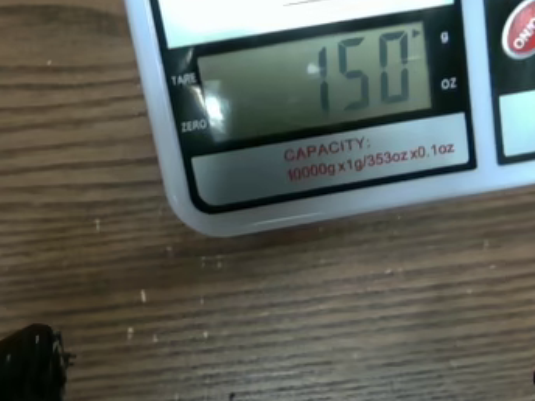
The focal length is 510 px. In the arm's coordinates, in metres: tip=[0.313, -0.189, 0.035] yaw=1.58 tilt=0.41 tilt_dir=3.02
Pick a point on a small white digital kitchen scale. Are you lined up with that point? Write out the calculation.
Small white digital kitchen scale: pixel (464, 52)
Where the gripper would land: (297, 292)
Error right in the image ~ 0.038 m
Error up in the image ~ 0.062 m
Image right, in the arm's axes = (cos(yaw), sin(yaw)) = (cos(1.58), sin(1.58)) = (-0.009, 1.000)
Image up, in the arm's axes = (-sin(yaw), cos(yaw)) = (-1.000, -0.009)
Move = error right * image right + error up * image up = 0.038 * (-0.009, 1.000) + 0.062 * (-1.000, -0.009) = (-0.062, 0.037) m
Goal = tip + move = (0.313, -0.189) + (-0.062, 0.037) = (0.251, -0.152) m
Distance to move = sqrt((-0.062)**2 + 0.037**2) = 0.072 m
Lined up (within 0.02 m)? 0.072 >= 0.02, so no
